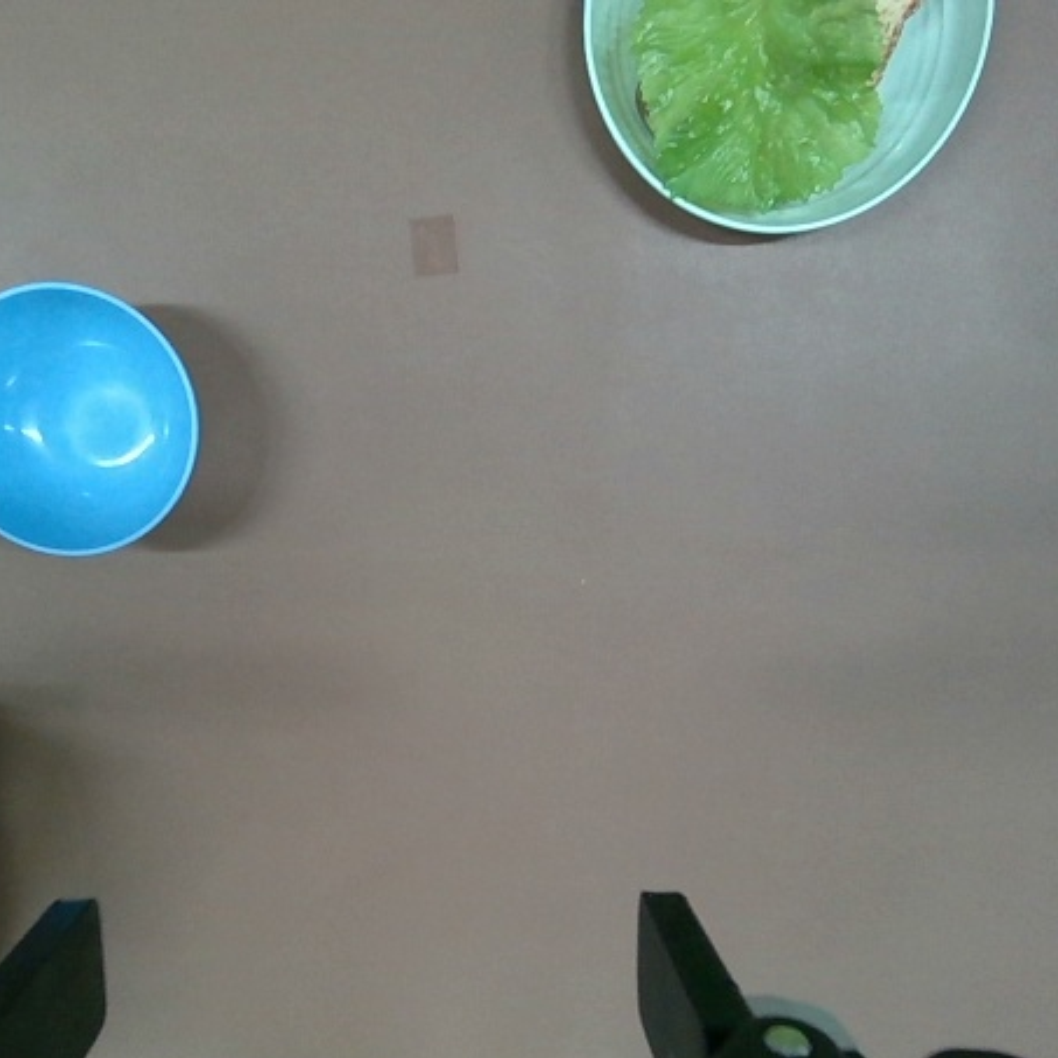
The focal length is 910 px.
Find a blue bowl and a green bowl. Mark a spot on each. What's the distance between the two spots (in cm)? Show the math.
Blue bowl: at (59, 398), depth ≈ 48.9 cm
Green bowl: at (930, 75), depth ≈ 45.2 cm
Gap across the image ≈ 48.0 cm
Depth gap = 48.9 - 45.2 = 3.7 cm
Straight-line distance = sqrt(gap across the image^2 + depth gap^2) = sqrt(48.0^2 + 3.7^2) = 48.1 cm
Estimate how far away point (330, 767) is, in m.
0.545
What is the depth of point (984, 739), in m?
0.535
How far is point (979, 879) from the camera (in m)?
0.554
